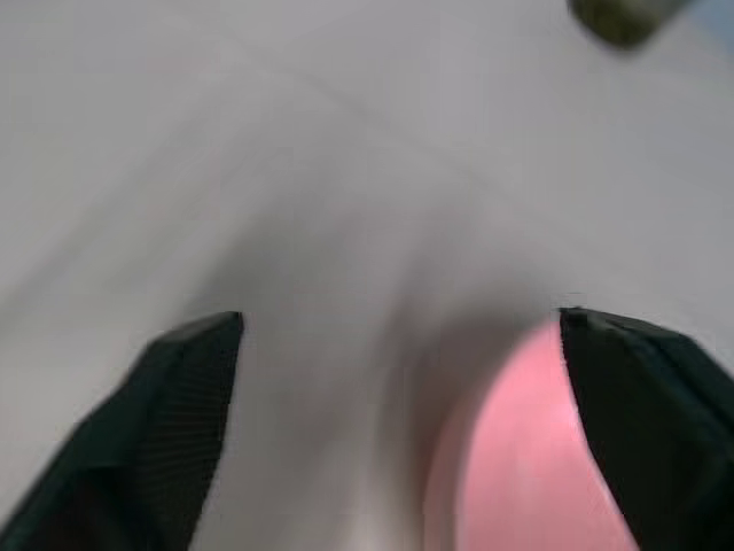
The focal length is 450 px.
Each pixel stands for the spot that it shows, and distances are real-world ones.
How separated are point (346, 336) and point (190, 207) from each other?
0.275ft

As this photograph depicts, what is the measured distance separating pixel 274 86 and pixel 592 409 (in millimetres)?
214

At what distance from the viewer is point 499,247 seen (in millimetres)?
244

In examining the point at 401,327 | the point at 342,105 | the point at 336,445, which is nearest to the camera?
the point at 336,445

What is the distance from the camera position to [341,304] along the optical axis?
0.192m

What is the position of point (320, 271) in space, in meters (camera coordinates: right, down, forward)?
(-0.017, -0.002, 0.195)

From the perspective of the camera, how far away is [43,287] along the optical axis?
0.500 feet

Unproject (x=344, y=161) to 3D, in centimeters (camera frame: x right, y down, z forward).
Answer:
(-0.8, -5.9, 23.0)

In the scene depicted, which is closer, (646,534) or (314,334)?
(646,534)

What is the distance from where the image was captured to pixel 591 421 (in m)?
0.084

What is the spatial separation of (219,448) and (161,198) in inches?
5.20

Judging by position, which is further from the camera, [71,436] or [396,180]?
[396,180]

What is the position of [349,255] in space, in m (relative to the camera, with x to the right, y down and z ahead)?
(-0.005, -0.009, 0.205)

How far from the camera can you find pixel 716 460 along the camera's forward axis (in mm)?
56

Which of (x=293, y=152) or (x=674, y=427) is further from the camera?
(x=293, y=152)

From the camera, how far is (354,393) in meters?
0.176

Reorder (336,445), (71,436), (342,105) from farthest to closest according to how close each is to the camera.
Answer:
(342,105) → (336,445) → (71,436)

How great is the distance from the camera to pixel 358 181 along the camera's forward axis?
228 mm

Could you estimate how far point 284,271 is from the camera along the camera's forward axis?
0.619ft

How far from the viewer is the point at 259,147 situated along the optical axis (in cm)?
21.4

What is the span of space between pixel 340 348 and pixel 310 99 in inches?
5.43
